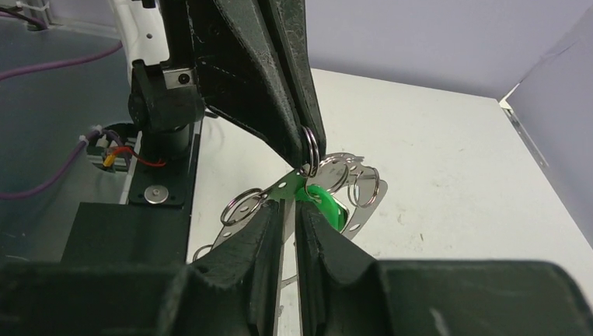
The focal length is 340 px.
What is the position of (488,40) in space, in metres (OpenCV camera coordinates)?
(0.418, -0.277, 0.727)

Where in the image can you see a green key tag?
(325, 201)

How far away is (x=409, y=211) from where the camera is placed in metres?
0.551

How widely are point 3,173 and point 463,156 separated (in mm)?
748

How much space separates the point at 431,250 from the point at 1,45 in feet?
2.487

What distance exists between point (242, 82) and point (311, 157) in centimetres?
4.6

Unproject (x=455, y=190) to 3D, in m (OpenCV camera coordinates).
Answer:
(0.287, 0.040, 0.609)

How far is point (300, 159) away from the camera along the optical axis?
134mm

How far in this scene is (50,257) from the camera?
371mm

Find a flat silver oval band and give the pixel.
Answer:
(368, 204)

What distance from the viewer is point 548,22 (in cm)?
70.1

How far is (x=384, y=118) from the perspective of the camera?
683 millimetres

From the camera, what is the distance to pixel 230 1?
0.438 feet

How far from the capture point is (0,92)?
1.591 feet

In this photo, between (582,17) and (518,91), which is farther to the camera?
(518,91)

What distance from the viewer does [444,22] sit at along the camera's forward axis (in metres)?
0.685

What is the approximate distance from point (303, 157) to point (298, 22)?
58 millimetres

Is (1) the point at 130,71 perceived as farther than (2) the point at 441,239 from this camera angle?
No

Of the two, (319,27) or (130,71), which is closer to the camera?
(130,71)
